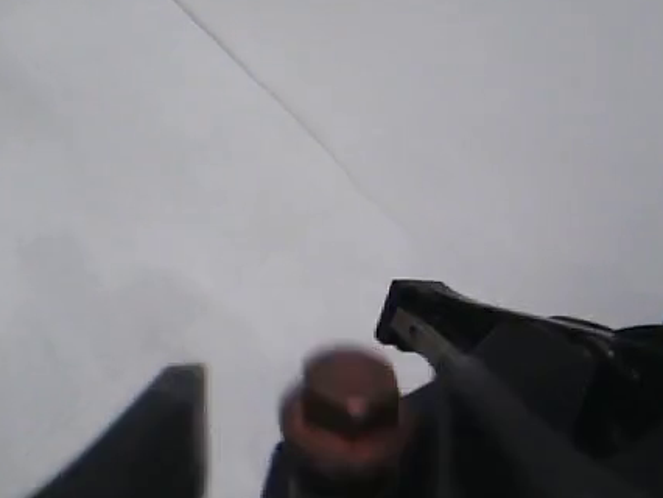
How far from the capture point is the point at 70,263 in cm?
45.8

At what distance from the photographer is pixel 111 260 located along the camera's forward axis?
1.552 ft

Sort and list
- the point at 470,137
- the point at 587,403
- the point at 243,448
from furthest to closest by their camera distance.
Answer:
the point at 470,137, the point at 243,448, the point at 587,403

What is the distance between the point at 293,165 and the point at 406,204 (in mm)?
96

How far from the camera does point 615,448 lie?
0.179 metres

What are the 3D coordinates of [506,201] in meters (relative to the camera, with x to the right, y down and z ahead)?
(0.130, -0.036, 0.575)

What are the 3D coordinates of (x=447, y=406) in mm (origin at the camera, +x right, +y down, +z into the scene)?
(16, 22, 108)

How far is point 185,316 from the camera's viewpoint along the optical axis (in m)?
0.480

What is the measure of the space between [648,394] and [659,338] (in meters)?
0.020

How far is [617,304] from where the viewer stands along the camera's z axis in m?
0.565

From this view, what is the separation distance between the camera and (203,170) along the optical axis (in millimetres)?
556

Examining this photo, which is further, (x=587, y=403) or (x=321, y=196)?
(x=321, y=196)

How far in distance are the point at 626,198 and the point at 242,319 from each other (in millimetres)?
273

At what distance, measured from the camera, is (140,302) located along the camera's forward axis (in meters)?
0.469

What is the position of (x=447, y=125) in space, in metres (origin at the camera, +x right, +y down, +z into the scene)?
(0.087, -0.093, 0.572)

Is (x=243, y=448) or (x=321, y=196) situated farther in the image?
(x=321, y=196)

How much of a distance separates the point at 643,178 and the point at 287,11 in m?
0.290

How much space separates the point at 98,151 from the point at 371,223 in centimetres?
22.3

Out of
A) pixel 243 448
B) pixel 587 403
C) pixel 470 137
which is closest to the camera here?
pixel 587 403

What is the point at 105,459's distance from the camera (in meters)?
0.089

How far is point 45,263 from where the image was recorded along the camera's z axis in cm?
45.0

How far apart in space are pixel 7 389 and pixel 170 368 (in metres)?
0.090

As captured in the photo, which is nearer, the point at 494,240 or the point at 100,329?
the point at 100,329
